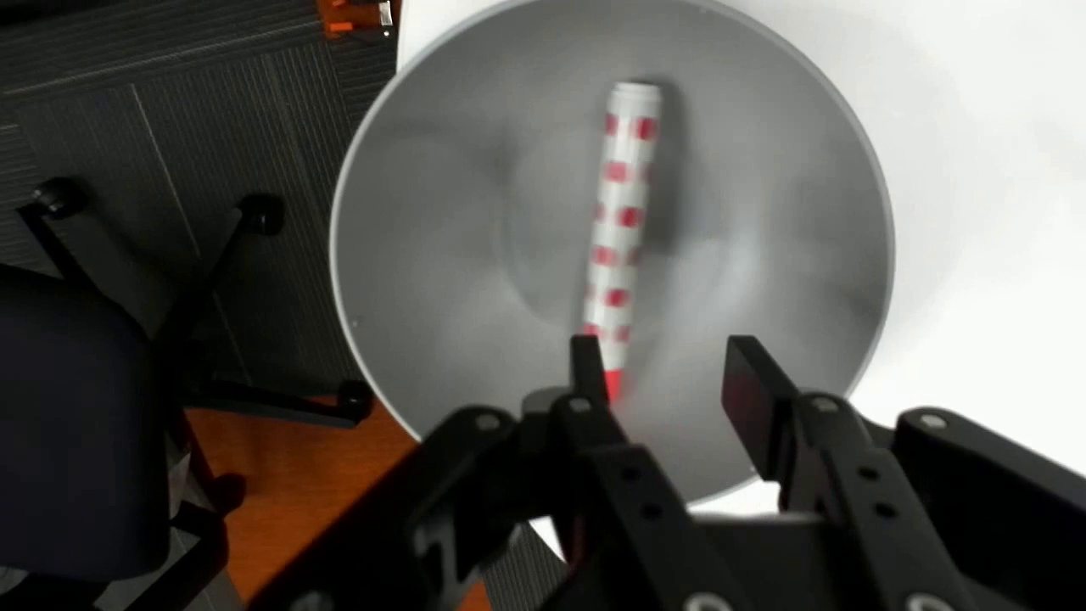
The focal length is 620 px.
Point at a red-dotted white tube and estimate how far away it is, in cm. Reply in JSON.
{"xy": [631, 128], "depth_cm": 22.2}
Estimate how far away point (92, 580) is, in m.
0.82
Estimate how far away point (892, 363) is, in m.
0.27
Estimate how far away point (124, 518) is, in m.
0.77
